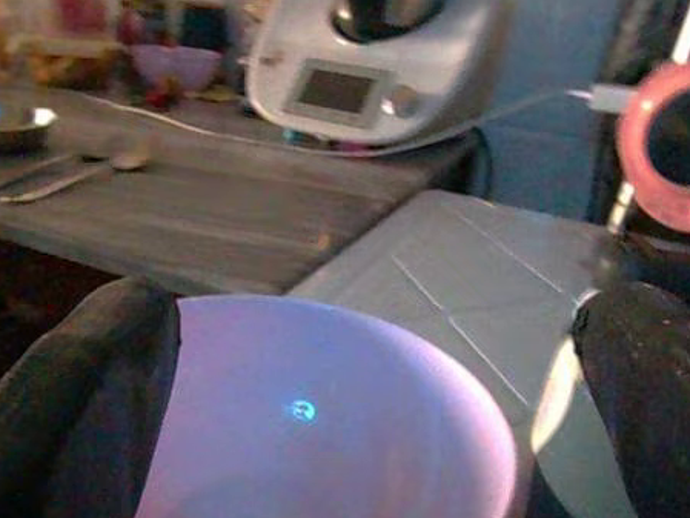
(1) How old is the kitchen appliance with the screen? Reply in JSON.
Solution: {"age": null, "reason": "can't tell from the photo"}
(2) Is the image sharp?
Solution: No, blurry and grainy
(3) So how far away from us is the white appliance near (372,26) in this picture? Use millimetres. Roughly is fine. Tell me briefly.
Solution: Roughly 715 mm from the viewpoint.
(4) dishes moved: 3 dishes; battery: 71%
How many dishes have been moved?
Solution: 3 dishes have been moved.
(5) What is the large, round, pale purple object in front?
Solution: It looks like a bowl or plate.
